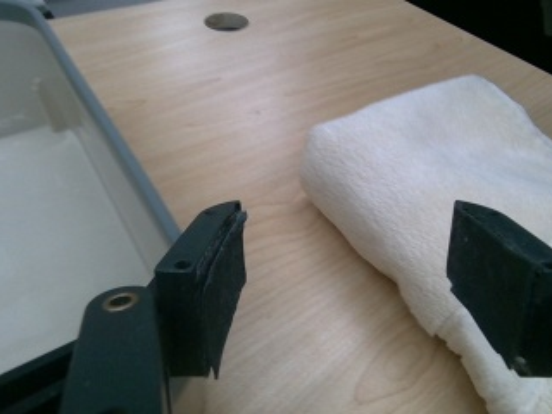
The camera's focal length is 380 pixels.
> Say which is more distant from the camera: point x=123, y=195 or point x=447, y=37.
Point x=447, y=37 is more distant.
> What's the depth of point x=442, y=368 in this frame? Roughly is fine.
Estimated at 18 centimetres.
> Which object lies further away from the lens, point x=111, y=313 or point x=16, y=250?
It would be point x=16, y=250.
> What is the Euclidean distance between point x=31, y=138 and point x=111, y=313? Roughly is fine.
I'd say 27 centimetres.
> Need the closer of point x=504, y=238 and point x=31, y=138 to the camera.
Point x=504, y=238, I think.
